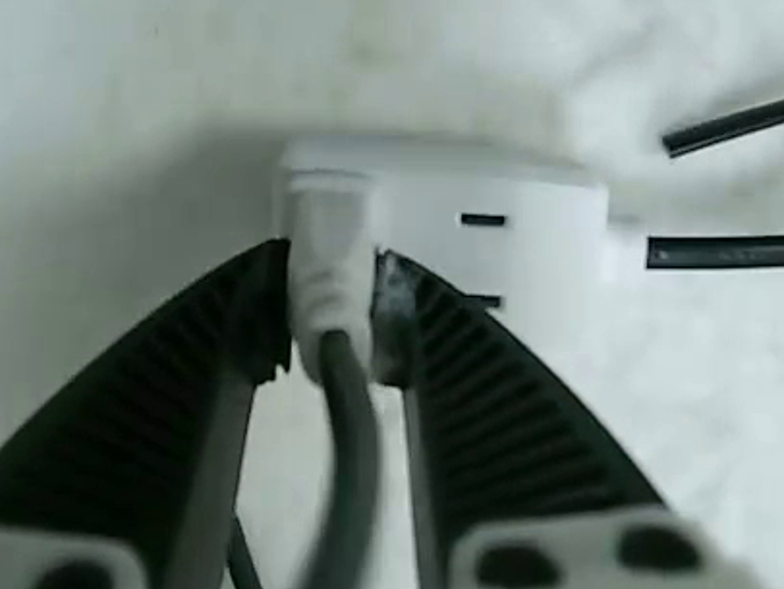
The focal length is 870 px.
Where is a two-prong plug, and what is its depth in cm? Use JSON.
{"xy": [319, 230], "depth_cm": 13.1}
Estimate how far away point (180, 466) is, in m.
0.091
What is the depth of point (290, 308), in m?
0.128
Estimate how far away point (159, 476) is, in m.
0.089
